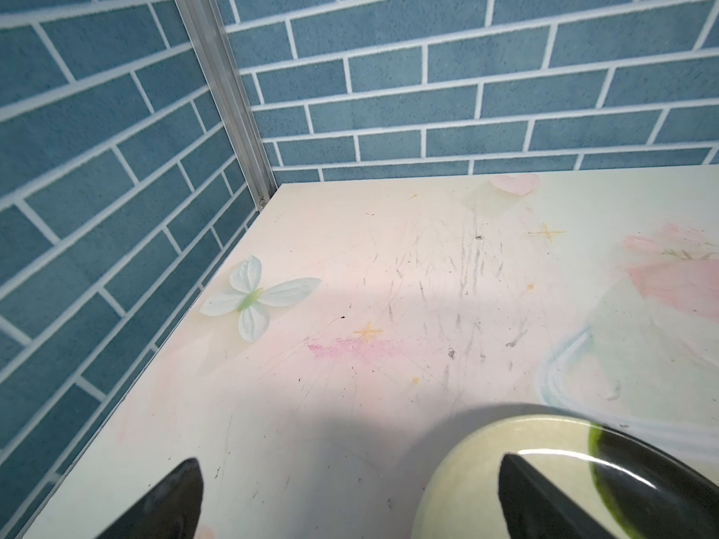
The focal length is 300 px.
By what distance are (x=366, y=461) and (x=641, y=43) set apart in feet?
1.41

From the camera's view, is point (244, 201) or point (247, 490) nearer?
point (247, 490)

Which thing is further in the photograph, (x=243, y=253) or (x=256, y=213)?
(x=256, y=213)

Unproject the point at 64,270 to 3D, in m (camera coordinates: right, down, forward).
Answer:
(-0.250, 0.001, 0.247)

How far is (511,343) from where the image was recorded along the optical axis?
0.719ft

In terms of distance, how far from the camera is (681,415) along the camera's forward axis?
0.567 feet

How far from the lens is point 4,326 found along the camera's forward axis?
20.9 centimetres

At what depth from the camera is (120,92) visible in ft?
0.97

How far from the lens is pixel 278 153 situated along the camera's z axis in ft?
1.56

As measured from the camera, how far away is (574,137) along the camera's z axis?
1.237 feet

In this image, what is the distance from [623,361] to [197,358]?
12.46 inches

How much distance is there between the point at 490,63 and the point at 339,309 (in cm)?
30.0

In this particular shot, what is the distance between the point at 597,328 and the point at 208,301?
335 mm

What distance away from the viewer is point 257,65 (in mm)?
403

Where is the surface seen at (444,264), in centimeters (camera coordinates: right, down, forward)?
(7.9, -0.2, 28.9)

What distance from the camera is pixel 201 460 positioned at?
0.616 ft

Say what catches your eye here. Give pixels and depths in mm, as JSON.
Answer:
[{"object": "cream plate", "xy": [465, 490], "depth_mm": 156}]

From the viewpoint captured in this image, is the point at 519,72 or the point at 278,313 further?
the point at 519,72
